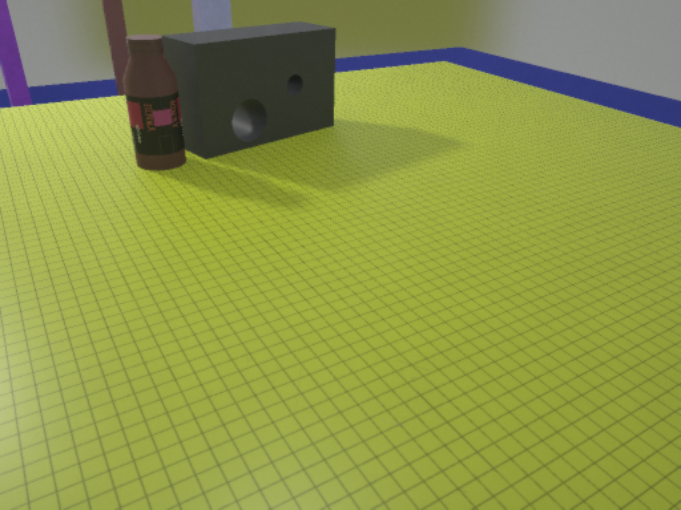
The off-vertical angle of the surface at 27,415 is 90 degrees.
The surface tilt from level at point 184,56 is 90 degrees.
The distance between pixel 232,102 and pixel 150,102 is 84 millimeters.
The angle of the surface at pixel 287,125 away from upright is 0 degrees.
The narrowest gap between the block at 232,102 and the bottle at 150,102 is 13 millimeters.
